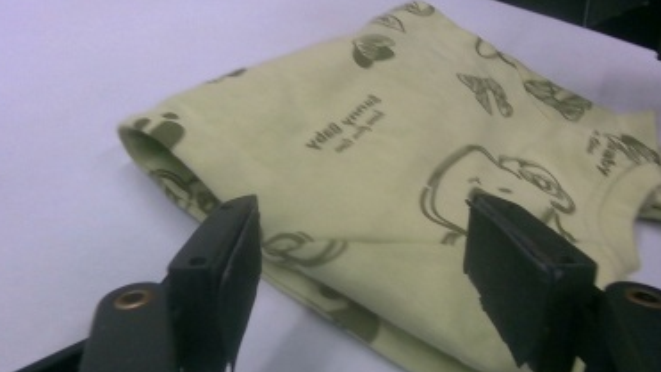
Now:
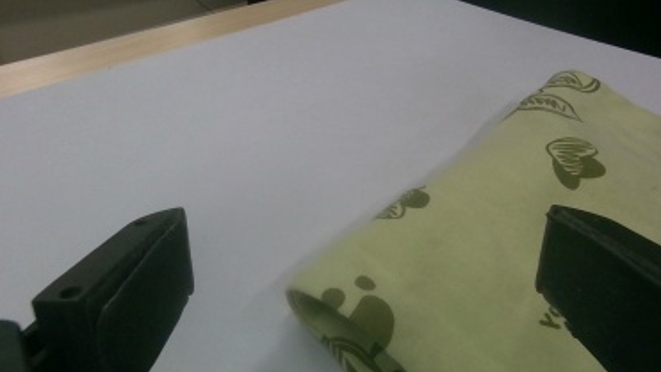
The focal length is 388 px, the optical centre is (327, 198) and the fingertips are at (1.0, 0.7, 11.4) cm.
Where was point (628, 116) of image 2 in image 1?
[449, 33]
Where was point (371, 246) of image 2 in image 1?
[186, 97]
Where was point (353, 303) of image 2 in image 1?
[155, 124]
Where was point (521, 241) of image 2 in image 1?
[310, 98]
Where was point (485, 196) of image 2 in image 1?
[291, 70]
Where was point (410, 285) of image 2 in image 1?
[208, 120]
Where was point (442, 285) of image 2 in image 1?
[234, 120]
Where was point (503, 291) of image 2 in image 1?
[282, 125]
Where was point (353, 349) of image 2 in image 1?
[171, 176]
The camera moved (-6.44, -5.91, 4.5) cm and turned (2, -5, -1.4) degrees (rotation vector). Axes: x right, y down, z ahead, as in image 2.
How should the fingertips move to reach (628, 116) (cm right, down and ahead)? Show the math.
Same point in image 1: (449, 33)
Lens distortion: small
Corrected for the turn = (449, 33) rotated by (-2, 5, 1.4) degrees = (489, 47)
Shift in x = 489 - 628 = -139 px
Pixels from centre = 489 - 327 = 162 px
Depth = (focal length * move right - pixels from centre * move ahead) / shift = (388 * (-6.44) - 162 * 4.5) / (-139) = (-2498.72 - 729) / (-139) = -3227.72 / (-139) = 23.2 cm
Right of the camera ≈ 18.2 cm
Down from the camera ≈ -5.0 cm
Offset = (right, down, depth) - fingertips = (18.2, -5.0, 23.2) - (1.0, 0.7, 11.4) = (17.2, -5.7, 11.8) cm
Between the fingers? no
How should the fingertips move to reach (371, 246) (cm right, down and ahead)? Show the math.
Same point in image 1: (186, 97)
Lens distortion: small
Corrected for the turn = (186, 97) rotated by (-2, 5, 1.4) degrees = (226, 111)
Shift in x = 226 - 371 = -145 px
Pixels from centre = 226 - 327 = -101 px
Depth = (focal length * move right - pixels from centre * move ahead) / shift = (388 * (-6.44) - (-101) * 4.5) / (-145) = (-2498.72 - (-454.5)) / (-145) = -2044.22 / (-145) = 14.1 cm
Right of the camera = (x - centre x) * depth / focal length = (371 - 327) * 14.1 / 388 = 1.6 cm
Down from the camera = (y - centre y) * depth / focal length = (246 - 198) * 14.1 / 388 = 1.7 cm
Offset = (right, down, depth) - fingertips = (1.6, 1.7, 14.1) - (1.0, 0.7, 11.4) = (0.6, 1.0, 2.7) cm
Between the fingers? no
